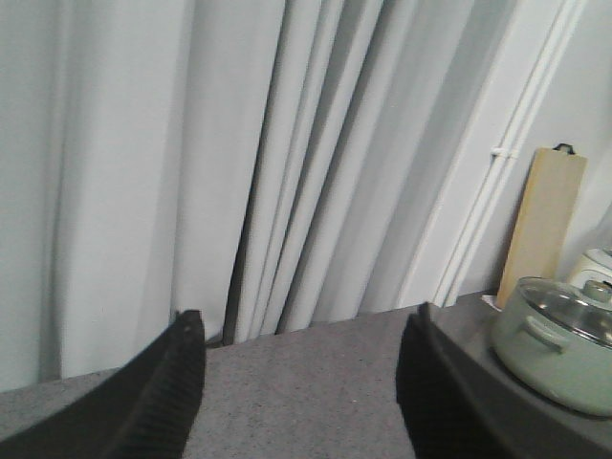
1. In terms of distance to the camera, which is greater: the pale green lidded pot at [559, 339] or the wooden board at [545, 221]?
the wooden board
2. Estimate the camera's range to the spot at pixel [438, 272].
around 1011 millimeters
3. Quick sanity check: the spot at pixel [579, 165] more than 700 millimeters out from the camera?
yes
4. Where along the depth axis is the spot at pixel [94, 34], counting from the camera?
around 431 millimeters
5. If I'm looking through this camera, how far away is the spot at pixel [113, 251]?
around 510 millimeters
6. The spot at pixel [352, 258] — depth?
around 834 millimeters
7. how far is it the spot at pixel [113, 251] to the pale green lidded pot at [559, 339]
around 678 millimeters
